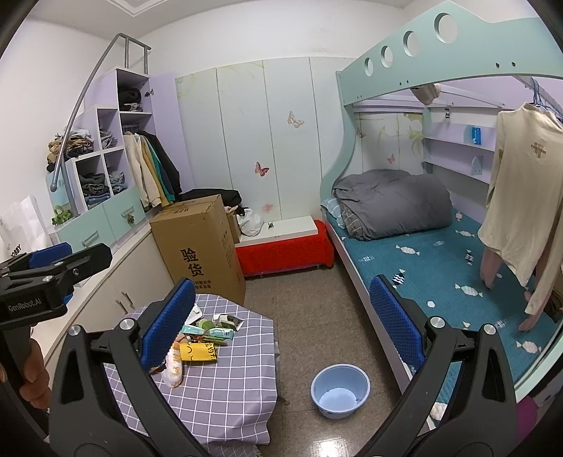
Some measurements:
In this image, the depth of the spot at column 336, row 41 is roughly 1.4 m.
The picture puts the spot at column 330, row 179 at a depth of 1.9 m.
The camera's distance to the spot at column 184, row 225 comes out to 1.2 m.
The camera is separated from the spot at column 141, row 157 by 1.2 m.
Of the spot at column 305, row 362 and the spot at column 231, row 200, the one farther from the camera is the spot at column 231, row 200.
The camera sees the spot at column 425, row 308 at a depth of 0.8 m.
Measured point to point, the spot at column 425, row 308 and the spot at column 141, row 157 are 1.9 m apart.
